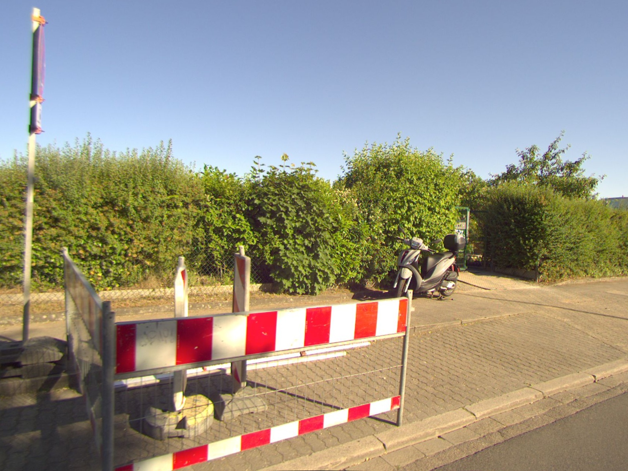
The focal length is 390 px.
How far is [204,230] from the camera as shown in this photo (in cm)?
720

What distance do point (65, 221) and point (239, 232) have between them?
2.45 meters

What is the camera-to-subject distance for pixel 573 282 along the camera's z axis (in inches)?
422

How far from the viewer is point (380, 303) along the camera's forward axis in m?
6.74

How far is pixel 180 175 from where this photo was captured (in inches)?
243

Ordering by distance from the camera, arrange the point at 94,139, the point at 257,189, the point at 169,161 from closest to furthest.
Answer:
the point at 94,139 < the point at 169,161 < the point at 257,189

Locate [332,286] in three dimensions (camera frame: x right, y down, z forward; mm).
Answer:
(363, 943, 7443)

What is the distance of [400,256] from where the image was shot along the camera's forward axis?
7159 millimetres

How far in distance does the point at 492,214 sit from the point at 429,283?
5.75 metres

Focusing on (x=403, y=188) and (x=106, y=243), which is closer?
(x=106, y=243)

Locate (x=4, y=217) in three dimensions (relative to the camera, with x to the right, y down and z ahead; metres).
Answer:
(-3.97, -0.22, 5.03)

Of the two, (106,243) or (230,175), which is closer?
(106,243)

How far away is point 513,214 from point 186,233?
9240mm

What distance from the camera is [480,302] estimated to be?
7.25 meters

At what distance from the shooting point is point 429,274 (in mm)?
7354

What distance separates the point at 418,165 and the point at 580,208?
657 cm

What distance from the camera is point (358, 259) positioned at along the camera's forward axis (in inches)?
299

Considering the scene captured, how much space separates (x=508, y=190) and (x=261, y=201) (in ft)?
27.5

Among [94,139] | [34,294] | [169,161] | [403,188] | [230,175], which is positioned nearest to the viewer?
[34,294]

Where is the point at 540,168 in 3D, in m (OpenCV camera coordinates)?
(8.47, -2.41, 14.31)

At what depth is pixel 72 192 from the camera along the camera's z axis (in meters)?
5.21

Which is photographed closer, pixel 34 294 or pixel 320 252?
pixel 34 294

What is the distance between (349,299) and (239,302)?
2165 millimetres
